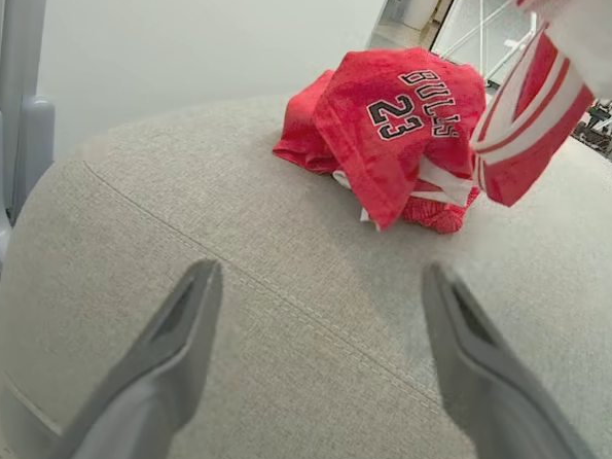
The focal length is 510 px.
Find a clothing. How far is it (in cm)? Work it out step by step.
Position in the image: (381, 119)
Edges: (371, 219), (386, 49)
Size in the image = sqrt((386 - 371)^2 + (219 - 49)^2) = 171 px
True size ≈ 11.9 cm
Depth = focal length * true size / size in the image = 510 * 11.9 / 171 = 35.5 cm
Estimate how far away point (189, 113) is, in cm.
44.7
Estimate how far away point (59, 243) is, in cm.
35.1
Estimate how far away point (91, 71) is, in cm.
65.5
